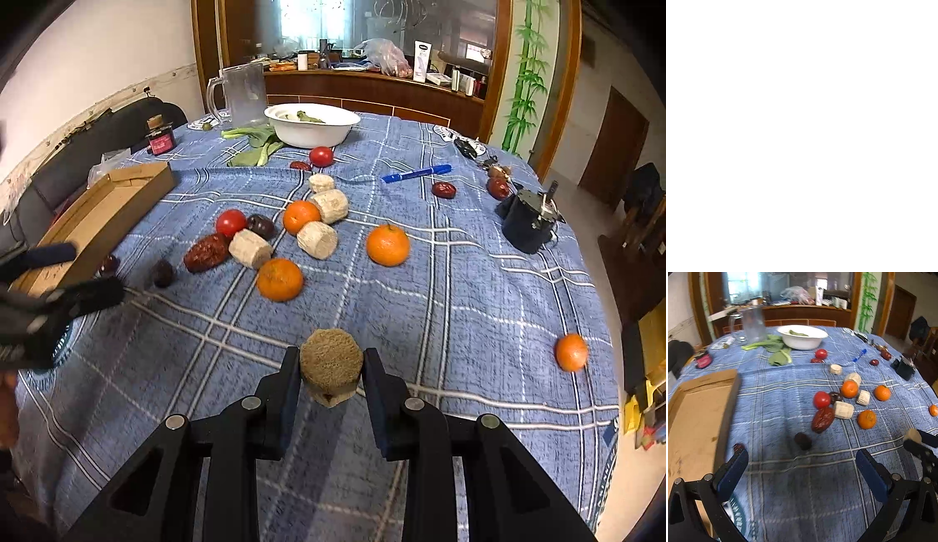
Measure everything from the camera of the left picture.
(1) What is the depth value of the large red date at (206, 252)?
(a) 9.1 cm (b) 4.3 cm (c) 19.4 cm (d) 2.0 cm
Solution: (c) 19.4 cm
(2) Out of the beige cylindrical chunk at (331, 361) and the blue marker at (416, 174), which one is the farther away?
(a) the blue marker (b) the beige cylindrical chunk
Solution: (a) the blue marker
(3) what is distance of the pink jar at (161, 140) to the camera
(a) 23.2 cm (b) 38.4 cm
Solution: (b) 38.4 cm
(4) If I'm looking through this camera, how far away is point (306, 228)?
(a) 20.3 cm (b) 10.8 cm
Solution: (a) 20.3 cm
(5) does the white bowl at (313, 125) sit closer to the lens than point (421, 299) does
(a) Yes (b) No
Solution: (b) No
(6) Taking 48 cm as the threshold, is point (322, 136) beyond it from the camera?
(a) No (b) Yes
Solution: (a) No
